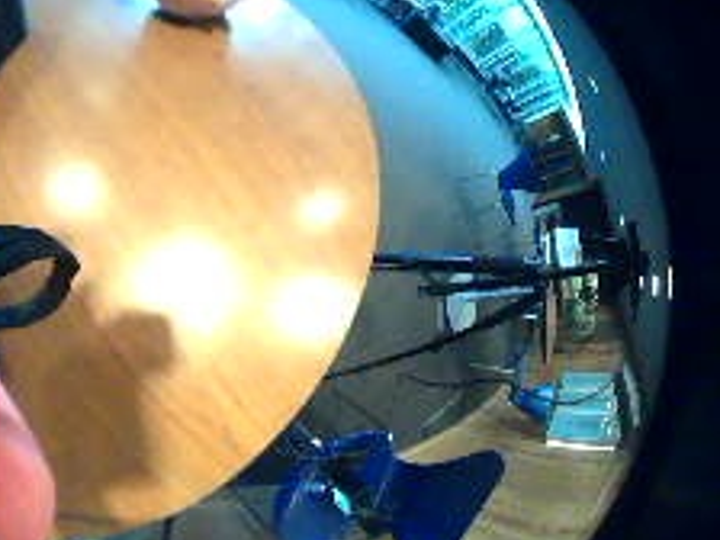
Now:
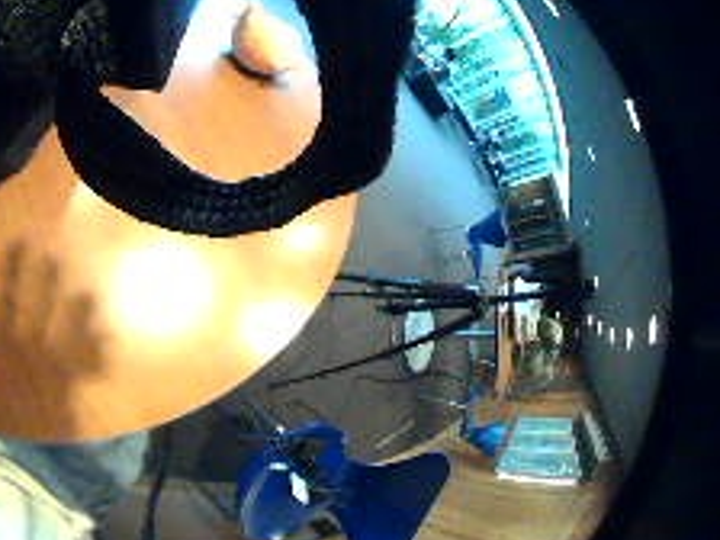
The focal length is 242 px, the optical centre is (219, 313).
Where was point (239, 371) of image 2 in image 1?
[246, 449]
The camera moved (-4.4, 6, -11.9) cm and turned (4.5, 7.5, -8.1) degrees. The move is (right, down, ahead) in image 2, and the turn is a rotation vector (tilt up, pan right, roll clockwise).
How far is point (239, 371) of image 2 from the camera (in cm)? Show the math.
In image 1: (246, 449)
Lens distortion: too large to triangulate
Depth by eye ≈ 29.9 cm
